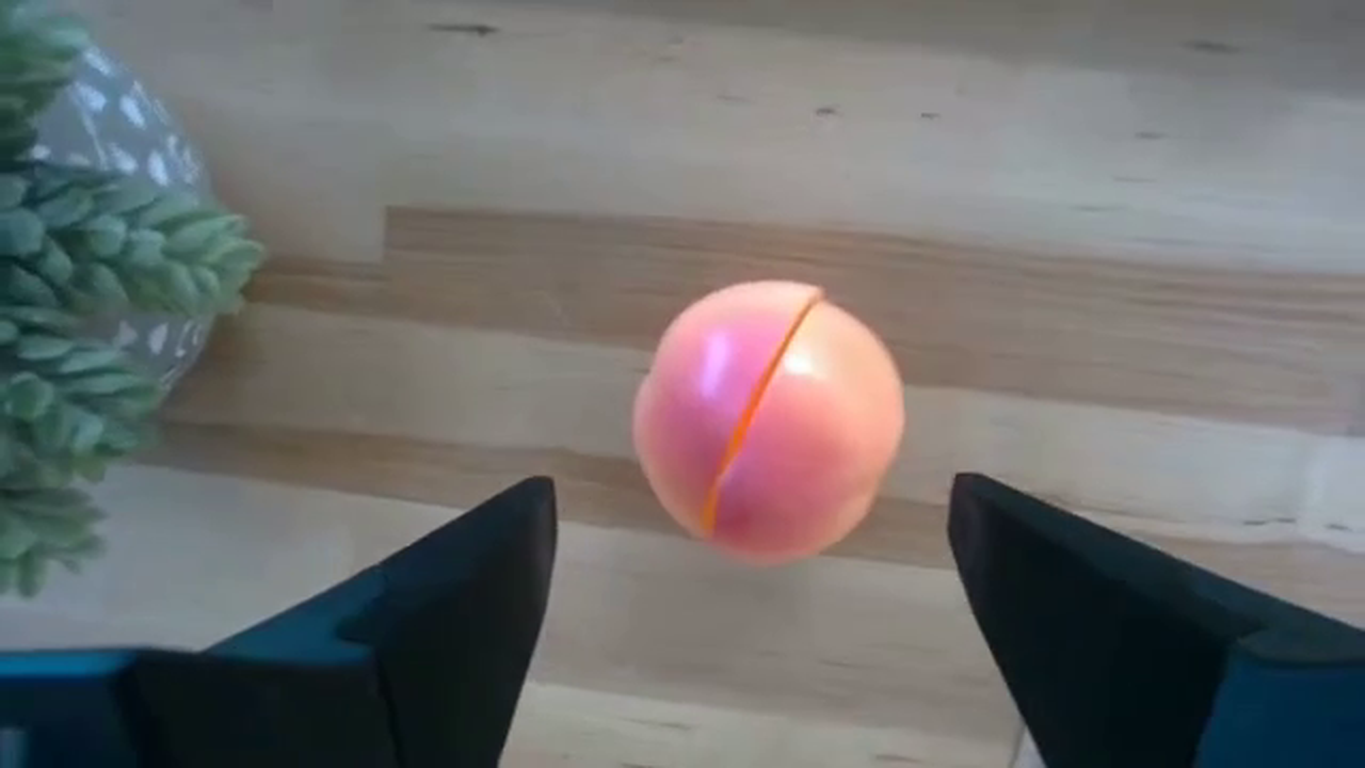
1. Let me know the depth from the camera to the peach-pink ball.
Estimated at 122 millimeters.
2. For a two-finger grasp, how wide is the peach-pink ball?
Just about 49 millimeters.
